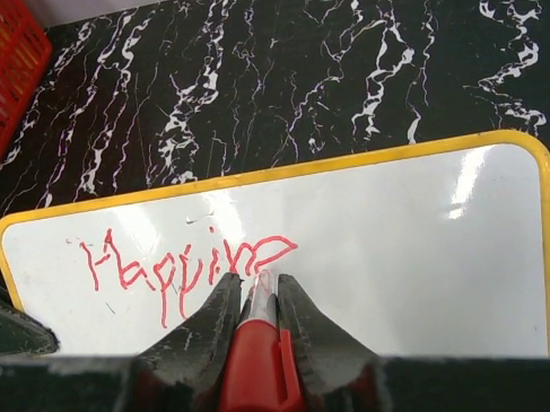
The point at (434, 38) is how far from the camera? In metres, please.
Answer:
0.448 m
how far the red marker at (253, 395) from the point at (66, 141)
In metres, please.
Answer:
0.564 m
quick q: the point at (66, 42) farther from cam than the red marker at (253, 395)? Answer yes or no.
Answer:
yes
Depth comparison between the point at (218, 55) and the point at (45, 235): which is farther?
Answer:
the point at (218, 55)
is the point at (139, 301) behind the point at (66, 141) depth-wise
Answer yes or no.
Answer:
no
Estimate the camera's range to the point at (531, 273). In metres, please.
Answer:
0.198 m
